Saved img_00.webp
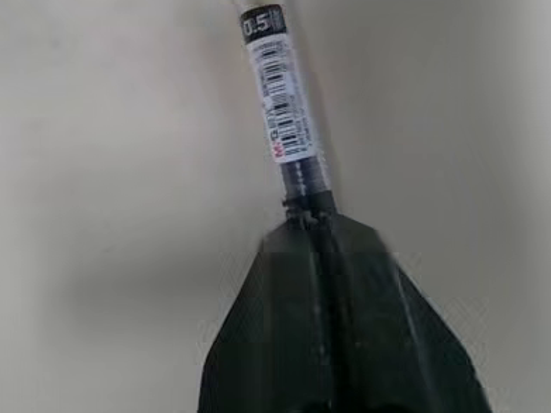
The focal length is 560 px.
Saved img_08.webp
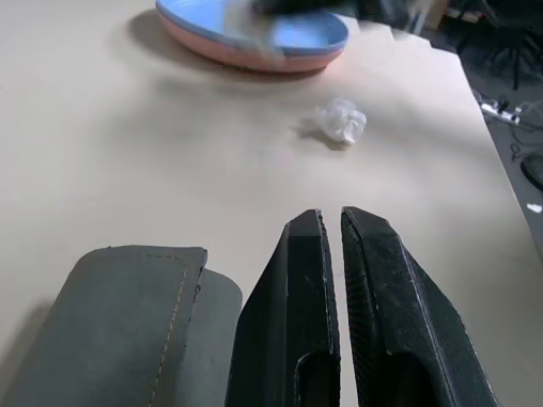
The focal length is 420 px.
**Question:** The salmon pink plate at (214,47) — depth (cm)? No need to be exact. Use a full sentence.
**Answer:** The salmon pink plate at (214,47) is at a depth of 35 cm.

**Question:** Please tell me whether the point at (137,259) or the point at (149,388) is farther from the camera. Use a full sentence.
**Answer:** Of the point at (137,259) and the point at (149,388), the one with the larger depth is the point at (137,259).

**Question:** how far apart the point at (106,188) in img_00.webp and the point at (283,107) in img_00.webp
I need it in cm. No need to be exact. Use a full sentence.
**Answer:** The direct distance between the point at (106,188) in img_00.webp and the point at (283,107) in img_00.webp works out to 4 cm.

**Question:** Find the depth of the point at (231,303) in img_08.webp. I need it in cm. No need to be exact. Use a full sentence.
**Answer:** Looking through the camera, the point at (231,303) in img_08.webp is about 16 cm away.

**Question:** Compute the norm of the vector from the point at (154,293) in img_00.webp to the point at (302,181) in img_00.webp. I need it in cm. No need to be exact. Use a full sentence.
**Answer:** The point at (154,293) in img_00.webp and the point at (302,181) in img_00.webp are 4 cm apart.

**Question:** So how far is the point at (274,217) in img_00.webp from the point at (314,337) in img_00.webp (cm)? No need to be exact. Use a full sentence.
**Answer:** The Euclidean distance from the point at (274,217) in img_00.webp to the point at (314,337) in img_00.webp measures 5 cm.

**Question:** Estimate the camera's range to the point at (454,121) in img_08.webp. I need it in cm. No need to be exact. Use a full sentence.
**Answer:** From where the picture was taken, the point at (454,121) in img_08.webp is about 38 cm away.

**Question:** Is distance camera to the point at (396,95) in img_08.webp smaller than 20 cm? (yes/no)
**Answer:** no

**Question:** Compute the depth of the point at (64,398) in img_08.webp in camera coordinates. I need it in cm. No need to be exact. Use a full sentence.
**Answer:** Along the camera's viewing axis, the point at (64,398) in img_08.webp is 12 cm out.

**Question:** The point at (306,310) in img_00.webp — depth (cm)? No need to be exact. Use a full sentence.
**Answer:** Along the camera's viewing axis, the point at (306,310) in img_00.webp is 7 cm out.

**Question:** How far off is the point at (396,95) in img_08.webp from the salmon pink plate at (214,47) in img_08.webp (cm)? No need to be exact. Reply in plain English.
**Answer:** Straight-line distance, the salmon pink plate at (214,47) in img_08.webp to the point at (396,95) in img_08.webp: 18 cm.

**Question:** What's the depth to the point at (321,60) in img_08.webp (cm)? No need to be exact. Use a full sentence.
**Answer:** Seen from the camera, the point at (321,60) in img_08.webp lies at a depth of 38 cm.

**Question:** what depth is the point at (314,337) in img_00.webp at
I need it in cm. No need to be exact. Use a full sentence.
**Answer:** The point at (314,337) in img_00.webp lies at roughly 6 cm from the camera.

